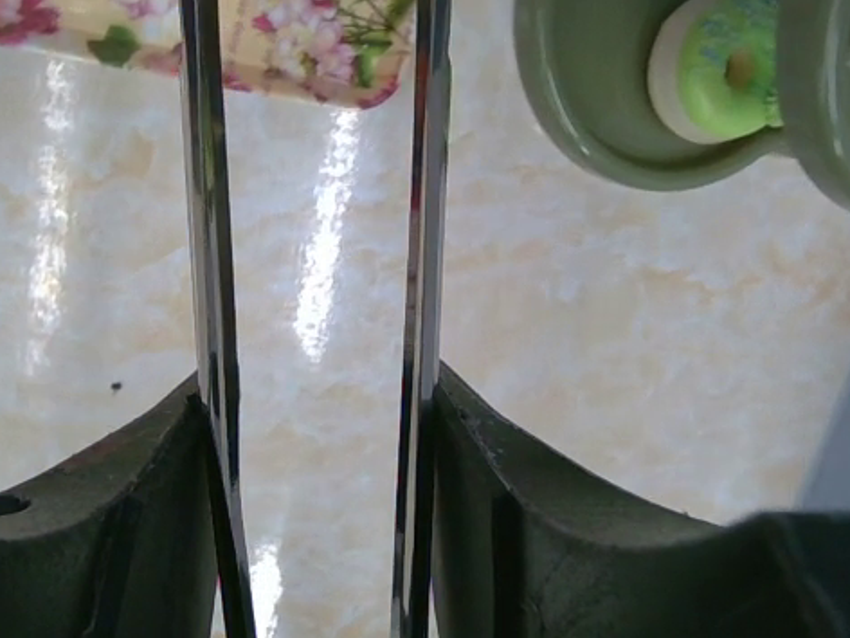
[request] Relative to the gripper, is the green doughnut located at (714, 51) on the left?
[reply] no
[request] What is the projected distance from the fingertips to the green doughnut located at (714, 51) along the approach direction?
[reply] 18.8 cm
